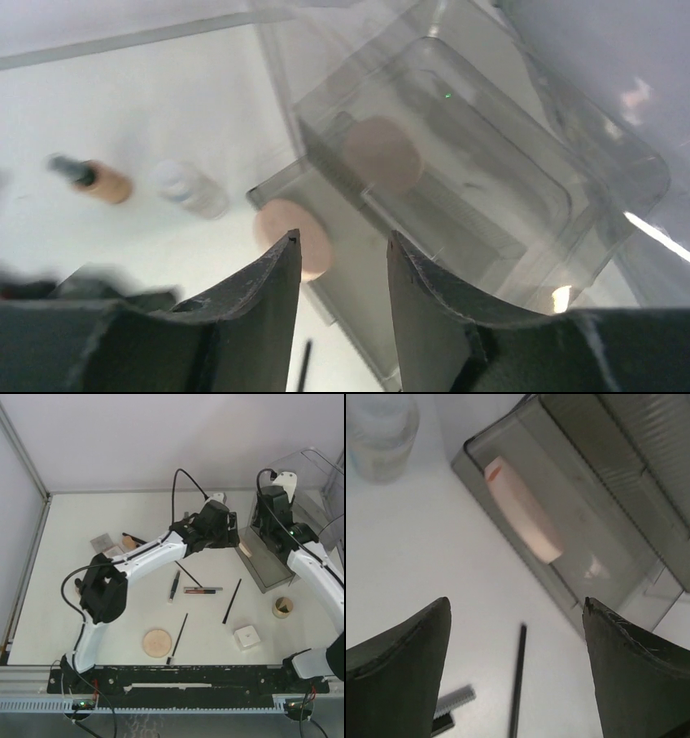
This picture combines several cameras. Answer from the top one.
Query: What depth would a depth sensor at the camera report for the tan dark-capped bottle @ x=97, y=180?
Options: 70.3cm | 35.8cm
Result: 35.8cm
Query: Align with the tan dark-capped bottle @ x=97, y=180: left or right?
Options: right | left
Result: left
